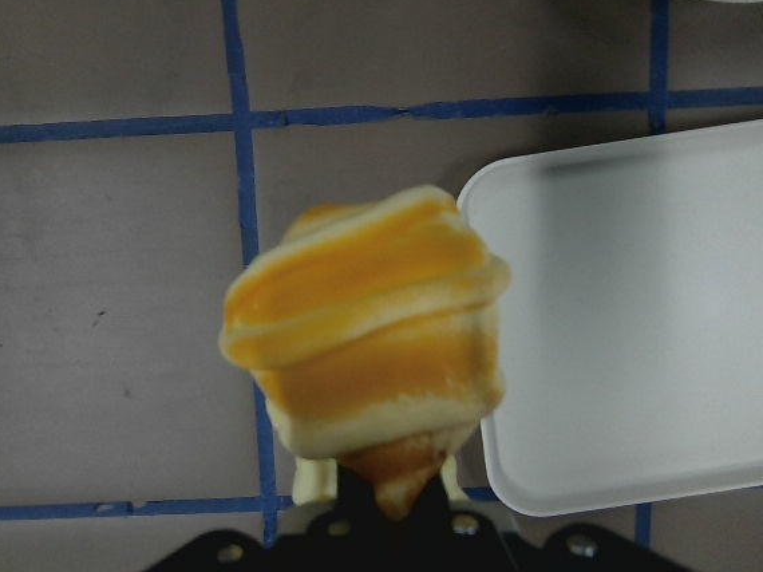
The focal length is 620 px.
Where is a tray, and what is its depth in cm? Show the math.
Location: (631, 240)
Opposite edges: (608, 144), (644, 500)
Apparent size = sqrt((644 - 608)**2 + (500 - 144)**2) = 358 px
Physical size ~ 22.4 cm
Depth = focal length * physical size / apparent size = 620 * 22.4 / 358 = 38.8 cm
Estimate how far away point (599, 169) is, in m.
0.358
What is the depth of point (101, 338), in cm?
37.7
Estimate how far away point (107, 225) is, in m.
0.365
